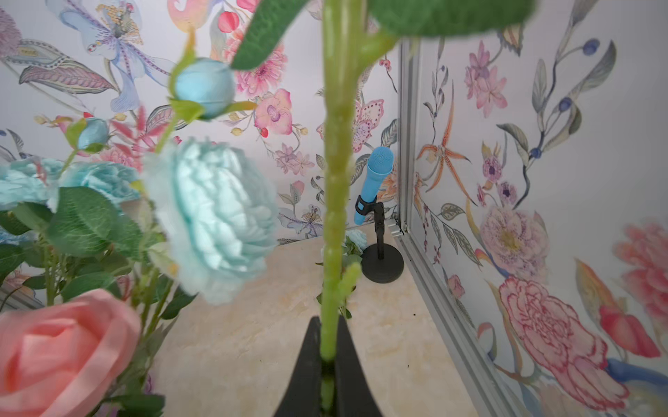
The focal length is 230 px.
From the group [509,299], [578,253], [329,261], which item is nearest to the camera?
[329,261]

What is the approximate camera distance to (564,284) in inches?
11.24

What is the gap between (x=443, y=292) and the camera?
579mm

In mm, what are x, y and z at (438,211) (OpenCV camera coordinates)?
(267, 25, 555)

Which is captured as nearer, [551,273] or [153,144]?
[551,273]

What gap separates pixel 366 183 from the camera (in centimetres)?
48.4

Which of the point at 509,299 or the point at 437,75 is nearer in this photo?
the point at 509,299

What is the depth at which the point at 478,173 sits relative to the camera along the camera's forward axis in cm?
39.2

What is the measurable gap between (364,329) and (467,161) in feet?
1.245

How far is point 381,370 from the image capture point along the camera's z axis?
44.8 centimetres

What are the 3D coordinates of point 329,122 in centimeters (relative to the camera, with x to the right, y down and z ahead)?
(0.1, -1.5, 4.9)

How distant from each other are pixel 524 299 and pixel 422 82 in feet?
1.364

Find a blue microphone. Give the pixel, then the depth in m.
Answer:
(376,177), 0.446 m

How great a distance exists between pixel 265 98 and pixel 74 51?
341 millimetres

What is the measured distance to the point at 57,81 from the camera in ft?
1.449

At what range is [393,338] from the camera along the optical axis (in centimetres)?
48.6

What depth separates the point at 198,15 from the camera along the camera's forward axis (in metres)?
0.422

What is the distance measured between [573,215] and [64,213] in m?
0.452
